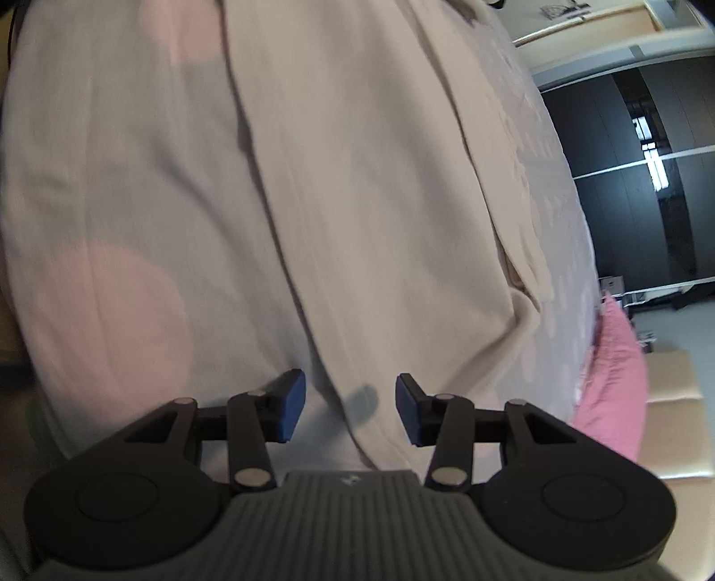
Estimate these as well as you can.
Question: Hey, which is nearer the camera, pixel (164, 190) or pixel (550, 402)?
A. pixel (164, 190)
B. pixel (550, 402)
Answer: A

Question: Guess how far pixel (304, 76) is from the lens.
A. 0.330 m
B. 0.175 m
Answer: B

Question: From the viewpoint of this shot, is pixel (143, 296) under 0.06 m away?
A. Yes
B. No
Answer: B

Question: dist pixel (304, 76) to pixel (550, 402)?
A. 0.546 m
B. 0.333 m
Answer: A

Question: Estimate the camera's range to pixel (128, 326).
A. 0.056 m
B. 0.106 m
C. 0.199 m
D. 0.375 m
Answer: B

